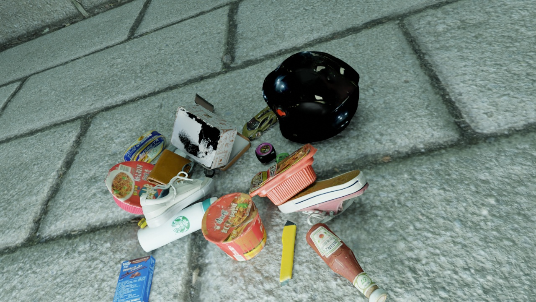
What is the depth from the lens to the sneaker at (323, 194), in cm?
87.9
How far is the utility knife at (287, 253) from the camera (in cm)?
86.5
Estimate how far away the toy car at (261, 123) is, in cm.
120.8
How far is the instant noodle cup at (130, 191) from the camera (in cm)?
109.9
